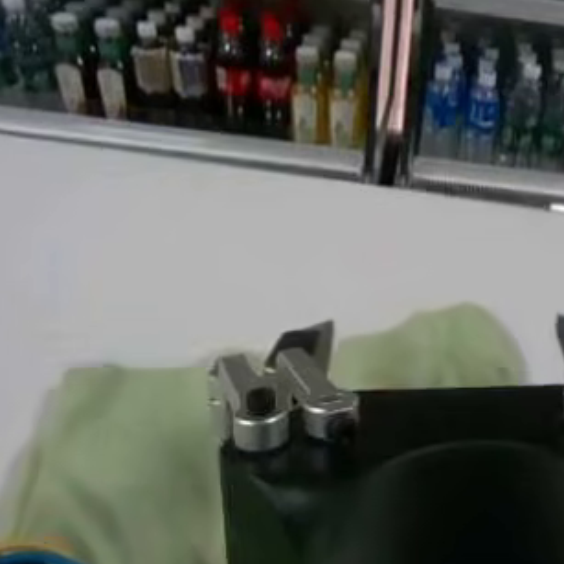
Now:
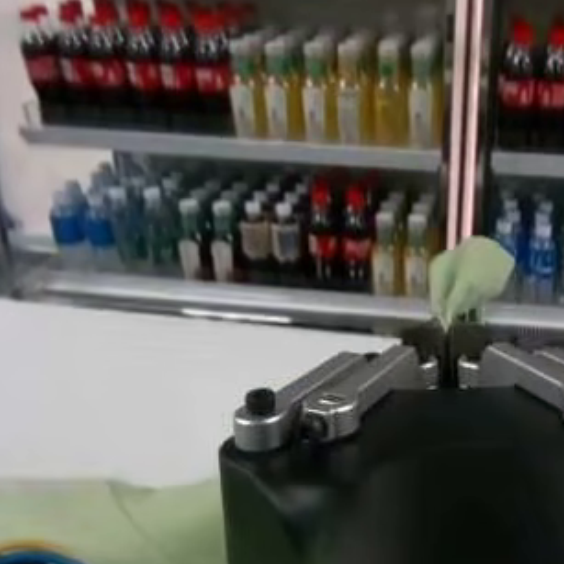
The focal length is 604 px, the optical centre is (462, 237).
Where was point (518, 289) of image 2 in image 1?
[456, 143]
